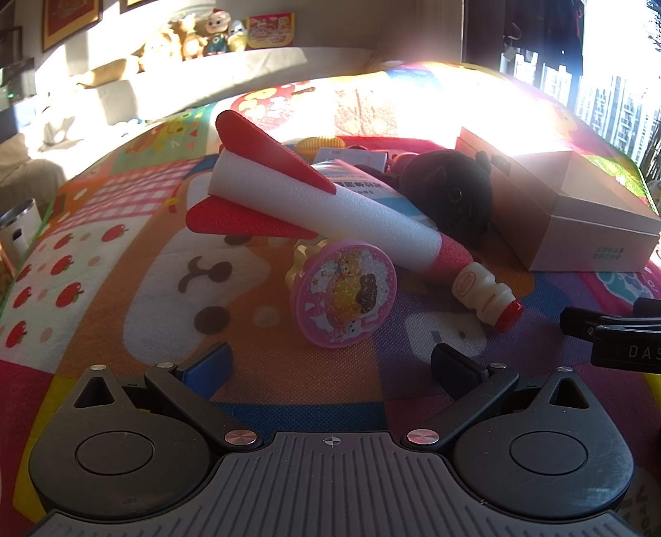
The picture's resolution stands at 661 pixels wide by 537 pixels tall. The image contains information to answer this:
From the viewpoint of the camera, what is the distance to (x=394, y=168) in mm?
302

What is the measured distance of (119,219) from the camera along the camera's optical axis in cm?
27.3

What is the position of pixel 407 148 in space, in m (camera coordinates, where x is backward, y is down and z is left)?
(-0.419, -0.182, -0.111)

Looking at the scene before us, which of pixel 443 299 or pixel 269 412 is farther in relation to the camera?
pixel 443 299

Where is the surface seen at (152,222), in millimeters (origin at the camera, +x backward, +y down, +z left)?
(-263, -49, 175)

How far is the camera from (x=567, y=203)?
0.561ft

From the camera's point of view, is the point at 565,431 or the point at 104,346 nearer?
the point at 565,431

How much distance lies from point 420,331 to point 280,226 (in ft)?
0.314

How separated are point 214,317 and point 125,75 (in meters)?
1.849

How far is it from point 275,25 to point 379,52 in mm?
564

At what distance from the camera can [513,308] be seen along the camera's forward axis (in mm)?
151

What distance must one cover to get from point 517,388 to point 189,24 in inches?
75.89

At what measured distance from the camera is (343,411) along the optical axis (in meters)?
0.131

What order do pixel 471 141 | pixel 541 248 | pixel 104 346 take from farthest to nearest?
pixel 471 141 > pixel 541 248 > pixel 104 346

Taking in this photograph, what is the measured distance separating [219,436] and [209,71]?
5.339ft

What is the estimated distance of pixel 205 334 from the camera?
0.163m

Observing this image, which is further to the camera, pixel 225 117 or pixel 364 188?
pixel 364 188

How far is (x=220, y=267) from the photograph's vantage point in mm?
210

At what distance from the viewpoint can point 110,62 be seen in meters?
1.101

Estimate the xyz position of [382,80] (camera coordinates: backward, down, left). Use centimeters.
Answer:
(-42.8, -31.1, -8.2)

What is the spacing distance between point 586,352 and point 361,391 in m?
0.155

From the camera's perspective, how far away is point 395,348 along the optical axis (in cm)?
15.9

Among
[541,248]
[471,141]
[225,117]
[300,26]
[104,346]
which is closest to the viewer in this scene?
[225,117]
